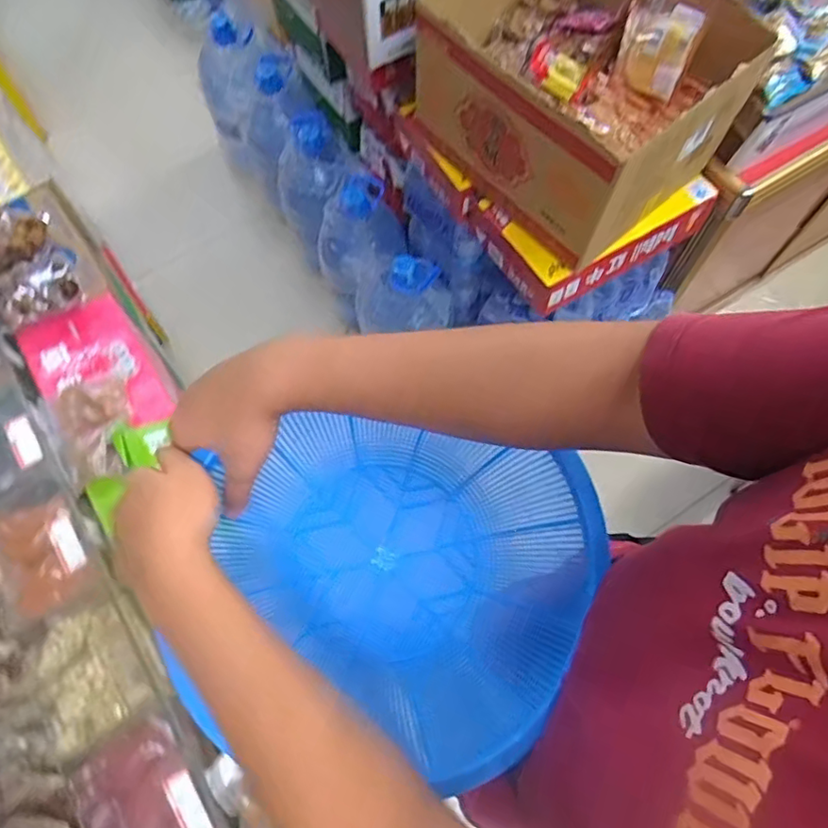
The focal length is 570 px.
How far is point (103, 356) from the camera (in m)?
1.033
